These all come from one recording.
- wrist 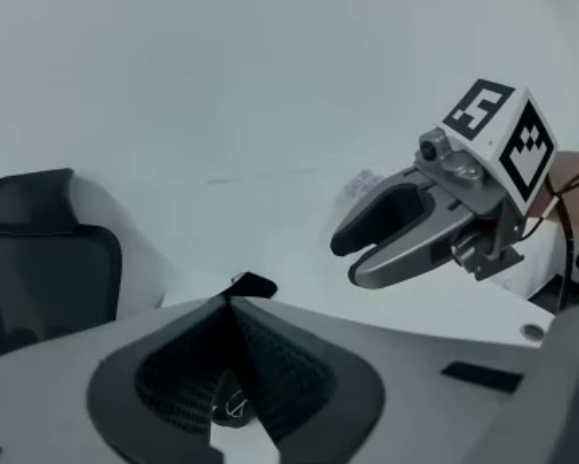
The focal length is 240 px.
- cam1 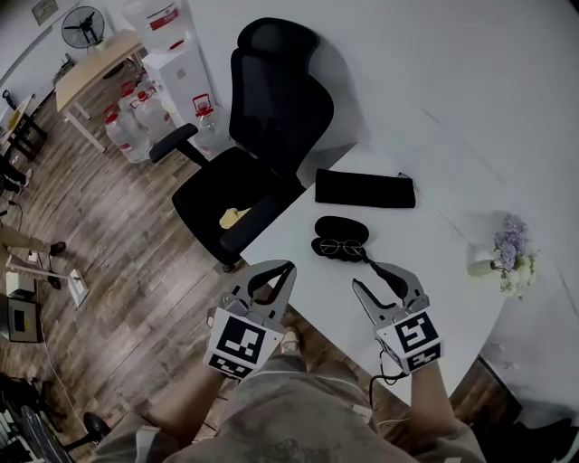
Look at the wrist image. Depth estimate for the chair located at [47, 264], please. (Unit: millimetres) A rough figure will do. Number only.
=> 433
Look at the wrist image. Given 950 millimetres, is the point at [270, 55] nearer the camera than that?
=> yes
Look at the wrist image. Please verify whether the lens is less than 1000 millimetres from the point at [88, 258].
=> yes
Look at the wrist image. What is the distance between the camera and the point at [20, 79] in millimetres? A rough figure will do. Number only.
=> 321
